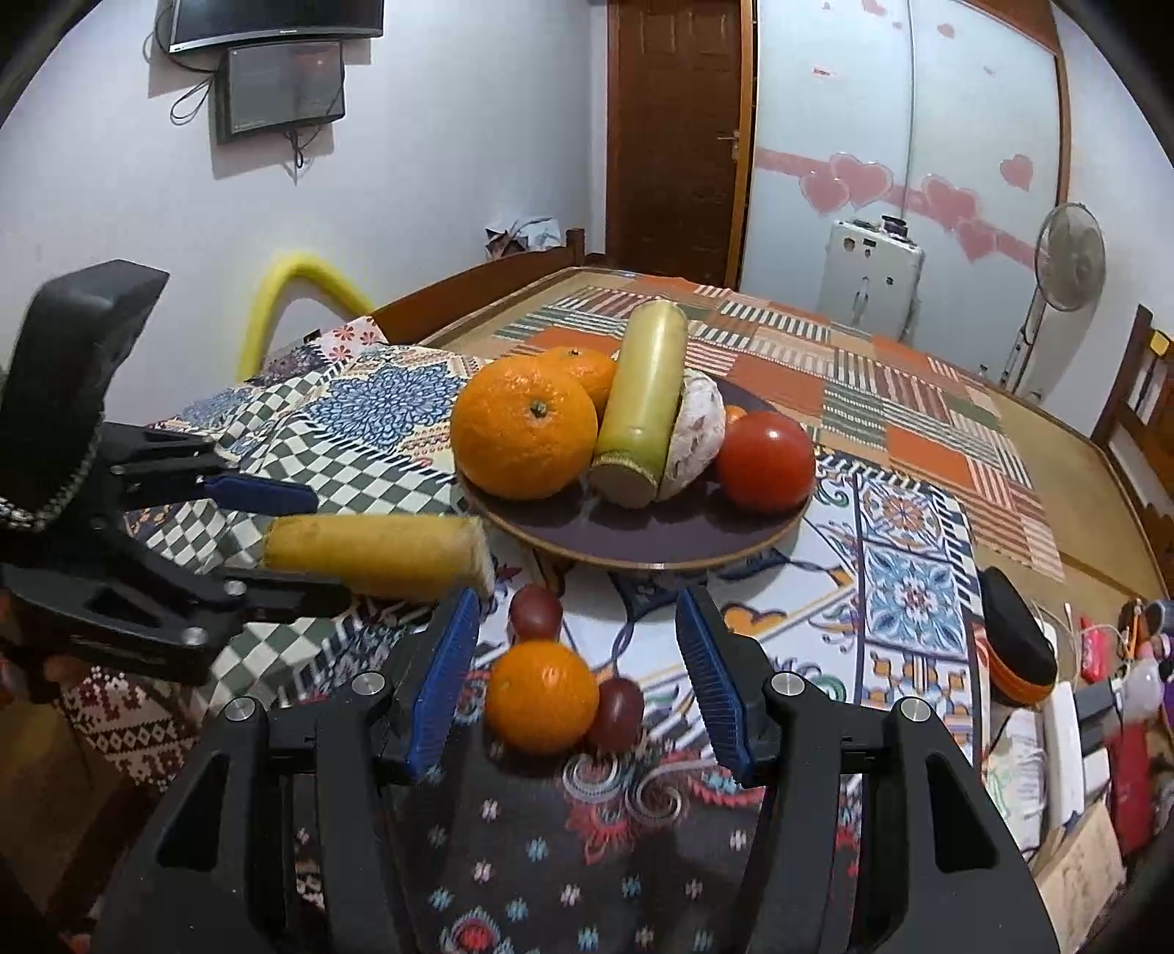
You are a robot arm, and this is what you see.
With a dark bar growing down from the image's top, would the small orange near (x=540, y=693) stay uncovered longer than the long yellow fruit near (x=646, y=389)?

yes

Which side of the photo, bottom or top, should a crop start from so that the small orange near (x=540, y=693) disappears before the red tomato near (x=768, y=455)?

bottom

